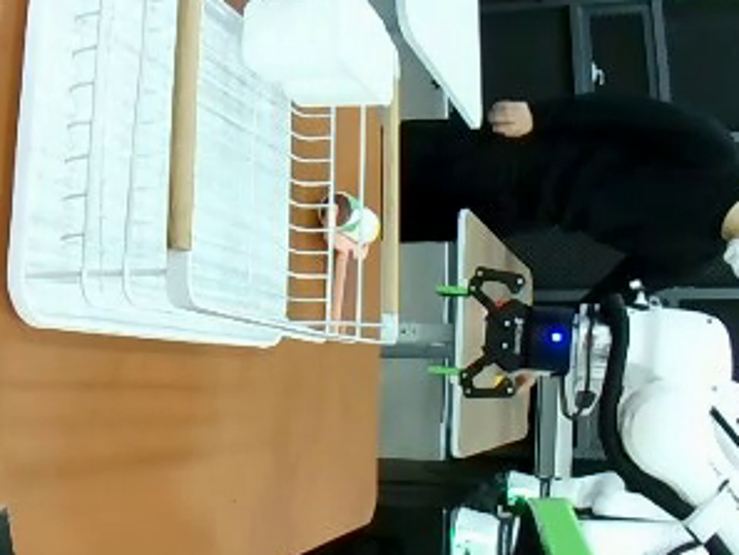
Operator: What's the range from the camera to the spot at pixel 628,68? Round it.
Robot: Approximately 3.72 metres.
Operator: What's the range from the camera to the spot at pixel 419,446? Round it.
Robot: Approximately 2.20 metres.
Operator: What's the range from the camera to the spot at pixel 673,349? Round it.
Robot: Approximately 0.97 metres.
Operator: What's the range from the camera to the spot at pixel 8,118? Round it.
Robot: Approximately 0.55 metres.
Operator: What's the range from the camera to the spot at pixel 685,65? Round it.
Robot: Approximately 3.64 metres.
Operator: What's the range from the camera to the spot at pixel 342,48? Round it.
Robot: Approximately 0.89 metres.
